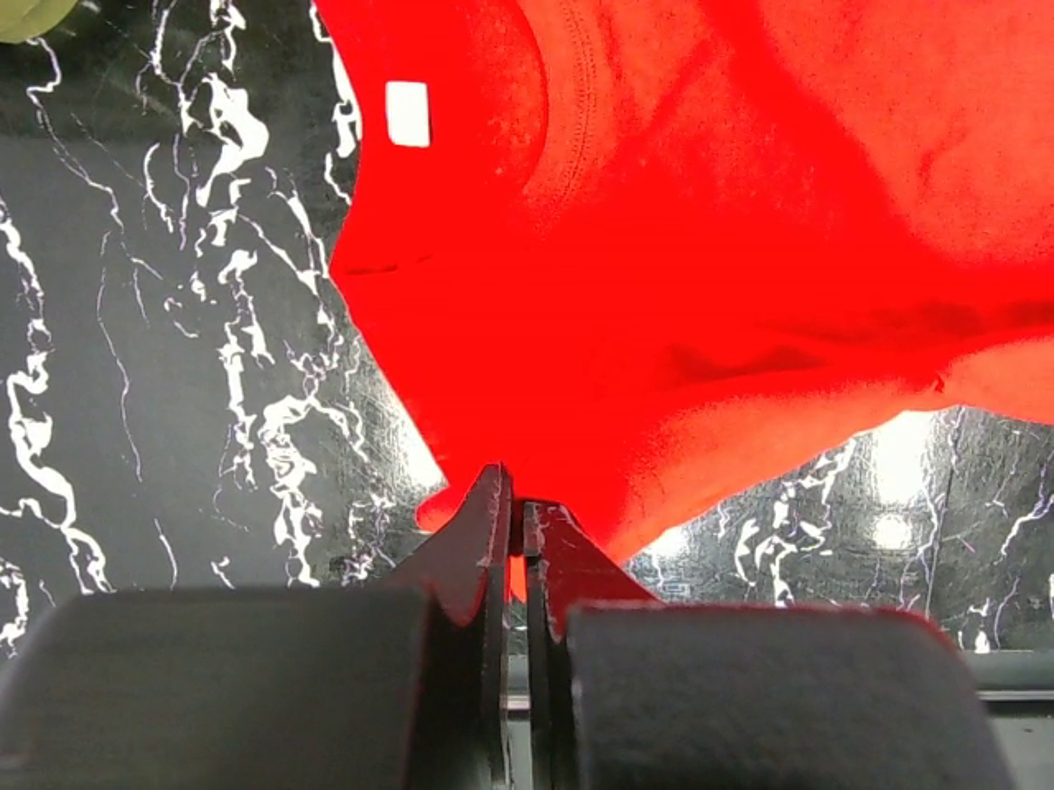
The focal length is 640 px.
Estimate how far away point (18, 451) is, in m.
0.344
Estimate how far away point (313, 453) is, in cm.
33.9
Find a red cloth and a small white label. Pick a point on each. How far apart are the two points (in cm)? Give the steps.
Red cloth: pixel (694, 239), depth ≈ 30.0 cm
Small white label: pixel (404, 97), depth ≈ 28.5 cm
Difference across the image ≈ 14.6 cm
Depth difference = 30.0 - 28.5 = 1.5 cm
Straight-line distance = √(difference across the image² + depth difference²) = √(14.6² + 1.5²) = 14.7 cm
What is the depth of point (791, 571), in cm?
34.8
